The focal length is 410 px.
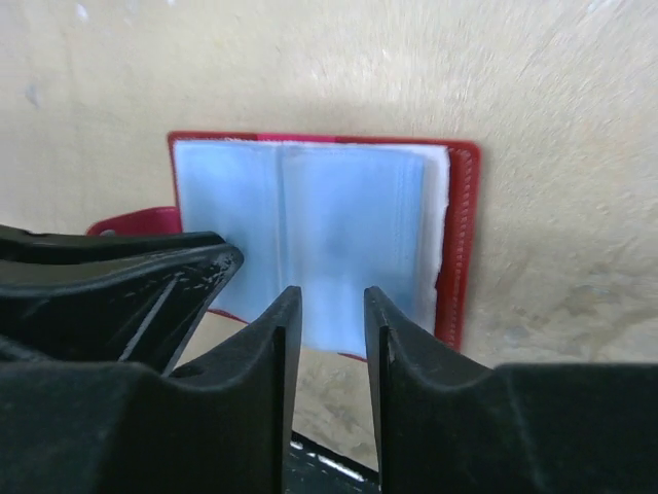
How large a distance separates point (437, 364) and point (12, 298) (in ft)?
0.427

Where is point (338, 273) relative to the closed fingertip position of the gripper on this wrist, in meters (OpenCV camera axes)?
(0.002, -0.007, 0.028)

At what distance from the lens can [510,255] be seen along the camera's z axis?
15.0 cm

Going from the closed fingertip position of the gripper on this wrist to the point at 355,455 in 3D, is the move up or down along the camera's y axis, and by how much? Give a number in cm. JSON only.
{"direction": "down", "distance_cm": 9.6}

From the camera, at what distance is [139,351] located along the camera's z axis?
0.167 m

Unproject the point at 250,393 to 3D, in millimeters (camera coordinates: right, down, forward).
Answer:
(-13, 21, 60)

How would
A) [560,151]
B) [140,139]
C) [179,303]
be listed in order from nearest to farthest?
1. [560,151]
2. [179,303]
3. [140,139]

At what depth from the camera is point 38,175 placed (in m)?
0.297

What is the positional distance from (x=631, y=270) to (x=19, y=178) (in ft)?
1.300

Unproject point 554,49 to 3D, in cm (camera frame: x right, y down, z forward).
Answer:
(6.9, -6.4, 12.5)

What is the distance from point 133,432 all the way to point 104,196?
27.4 cm

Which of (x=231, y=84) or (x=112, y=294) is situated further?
(x=231, y=84)

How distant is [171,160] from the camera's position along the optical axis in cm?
22.3

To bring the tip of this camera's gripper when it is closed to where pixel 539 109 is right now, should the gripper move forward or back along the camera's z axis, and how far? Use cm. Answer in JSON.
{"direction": "back", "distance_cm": 1.8}

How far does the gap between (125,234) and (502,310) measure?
0.190m

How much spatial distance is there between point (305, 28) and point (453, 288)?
0.399 ft

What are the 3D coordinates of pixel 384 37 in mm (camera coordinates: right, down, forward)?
(18, -80, 149)

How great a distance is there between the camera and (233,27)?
179 millimetres

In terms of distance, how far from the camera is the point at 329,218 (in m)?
0.171

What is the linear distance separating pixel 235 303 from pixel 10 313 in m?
0.104

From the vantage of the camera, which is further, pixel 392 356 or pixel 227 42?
pixel 227 42

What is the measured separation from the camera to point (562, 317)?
0.147 metres

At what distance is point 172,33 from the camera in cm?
19.7

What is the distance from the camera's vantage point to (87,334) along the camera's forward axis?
0.490 ft

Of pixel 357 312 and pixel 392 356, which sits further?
pixel 357 312

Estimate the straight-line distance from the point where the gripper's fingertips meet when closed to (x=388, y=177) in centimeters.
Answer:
4.9

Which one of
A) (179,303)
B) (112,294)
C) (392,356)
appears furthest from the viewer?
(179,303)
